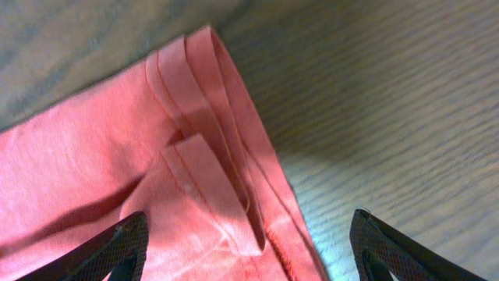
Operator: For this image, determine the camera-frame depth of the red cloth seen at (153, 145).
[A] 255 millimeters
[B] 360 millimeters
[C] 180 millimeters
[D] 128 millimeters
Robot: [D] 128 millimeters
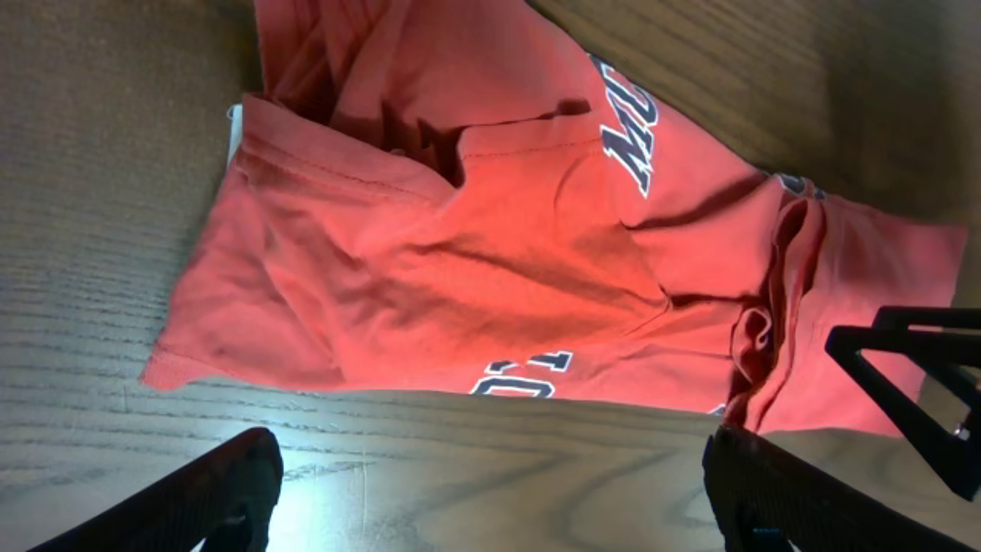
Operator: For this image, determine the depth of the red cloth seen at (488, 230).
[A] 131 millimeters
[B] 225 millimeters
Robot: [B] 225 millimeters
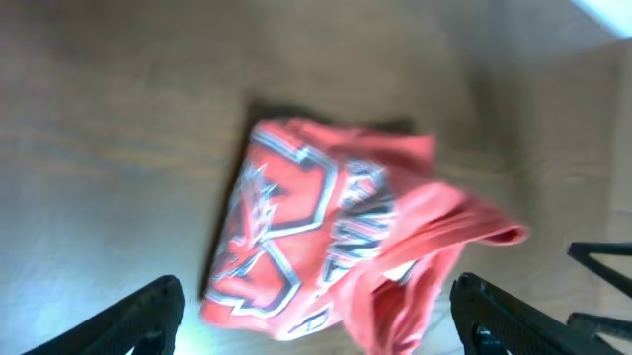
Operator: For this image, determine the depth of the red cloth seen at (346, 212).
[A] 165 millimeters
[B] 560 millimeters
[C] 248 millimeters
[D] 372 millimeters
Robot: [C] 248 millimeters
